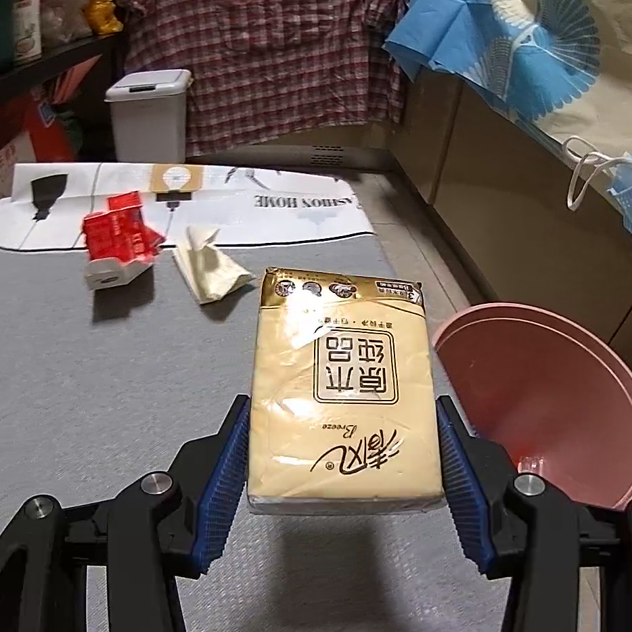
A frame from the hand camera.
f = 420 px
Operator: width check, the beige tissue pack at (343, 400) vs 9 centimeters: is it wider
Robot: Nope
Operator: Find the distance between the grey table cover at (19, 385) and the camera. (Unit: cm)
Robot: About 21.9 centimeters
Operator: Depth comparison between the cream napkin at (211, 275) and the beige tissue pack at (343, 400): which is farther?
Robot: The cream napkin
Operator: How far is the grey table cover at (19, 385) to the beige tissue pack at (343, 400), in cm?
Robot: About 25.4 centimeters
